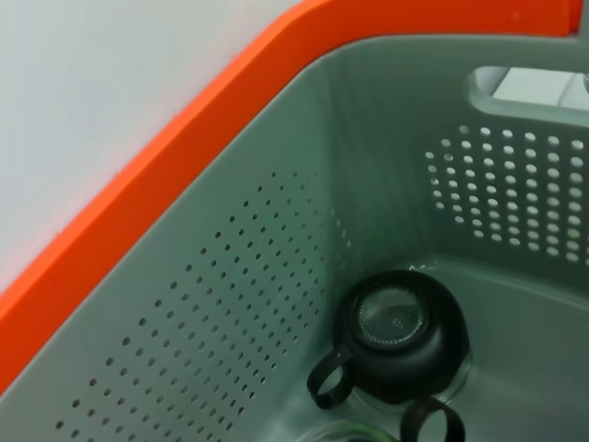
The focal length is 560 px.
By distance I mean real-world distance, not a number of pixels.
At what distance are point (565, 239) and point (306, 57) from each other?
160mm

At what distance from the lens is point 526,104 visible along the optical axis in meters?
0.246

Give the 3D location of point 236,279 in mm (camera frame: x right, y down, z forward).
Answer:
(-25, 27, 272)

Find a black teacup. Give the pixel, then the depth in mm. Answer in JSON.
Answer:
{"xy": [398, 334], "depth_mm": 294}

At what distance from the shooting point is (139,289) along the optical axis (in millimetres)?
232

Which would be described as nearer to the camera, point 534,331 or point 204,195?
point 204,195

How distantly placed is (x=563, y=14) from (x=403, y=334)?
0.540 feet

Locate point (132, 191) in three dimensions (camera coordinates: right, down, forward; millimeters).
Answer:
(-61, -13, 218)

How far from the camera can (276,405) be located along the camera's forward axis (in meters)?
0.331

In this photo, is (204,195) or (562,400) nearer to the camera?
(204,195)

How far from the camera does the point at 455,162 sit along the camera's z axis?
286mm

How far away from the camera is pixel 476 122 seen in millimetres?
261

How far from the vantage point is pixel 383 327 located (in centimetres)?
30.0

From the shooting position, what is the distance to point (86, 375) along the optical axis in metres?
0.225

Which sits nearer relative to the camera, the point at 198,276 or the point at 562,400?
the point at 198,276

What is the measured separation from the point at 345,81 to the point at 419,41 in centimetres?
4.0

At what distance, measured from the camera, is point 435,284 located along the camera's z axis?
1.007ft

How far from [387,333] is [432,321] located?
24 mm
